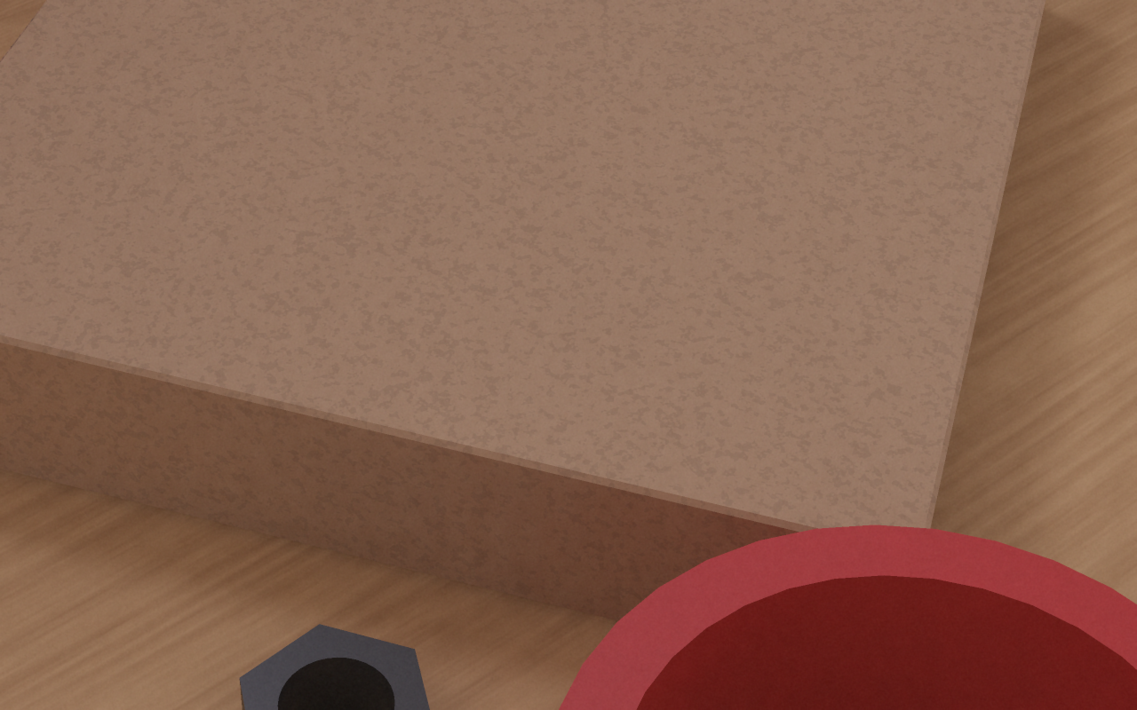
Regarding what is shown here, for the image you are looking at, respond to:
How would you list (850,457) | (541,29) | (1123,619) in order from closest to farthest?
(1123,619)
(850,457)
(541,29)

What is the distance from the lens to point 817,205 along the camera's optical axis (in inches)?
14.99

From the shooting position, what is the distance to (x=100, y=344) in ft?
1.147

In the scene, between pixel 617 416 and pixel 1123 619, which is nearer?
pixel 1123 619

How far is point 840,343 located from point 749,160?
0.150 ft

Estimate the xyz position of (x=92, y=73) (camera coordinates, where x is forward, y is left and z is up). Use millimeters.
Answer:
(397, 83, 49)

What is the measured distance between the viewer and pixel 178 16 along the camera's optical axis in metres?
0.410

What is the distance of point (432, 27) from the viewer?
411 mm

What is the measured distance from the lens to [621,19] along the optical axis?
1.363 feet

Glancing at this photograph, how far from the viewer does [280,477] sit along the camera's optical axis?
1.161 ft

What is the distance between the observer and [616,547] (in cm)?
34.3

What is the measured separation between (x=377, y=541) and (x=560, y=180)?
0.228ft

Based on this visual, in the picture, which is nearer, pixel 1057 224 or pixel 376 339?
pixel 376 339

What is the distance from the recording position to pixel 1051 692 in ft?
1.010

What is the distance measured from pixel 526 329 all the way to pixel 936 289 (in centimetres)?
6.7

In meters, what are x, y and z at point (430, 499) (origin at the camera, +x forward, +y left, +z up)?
(0.347, 0.021, -0.022)

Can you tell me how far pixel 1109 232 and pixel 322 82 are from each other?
0.149 m

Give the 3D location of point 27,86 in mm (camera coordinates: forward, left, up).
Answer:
(393, 93, 46)

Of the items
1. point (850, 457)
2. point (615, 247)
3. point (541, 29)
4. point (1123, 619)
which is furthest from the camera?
point (541, 29)

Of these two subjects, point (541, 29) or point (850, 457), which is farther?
point (541, 29)

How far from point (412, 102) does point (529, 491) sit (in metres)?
0.087

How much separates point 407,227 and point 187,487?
2.16 inches

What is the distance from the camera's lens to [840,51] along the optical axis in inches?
16.20
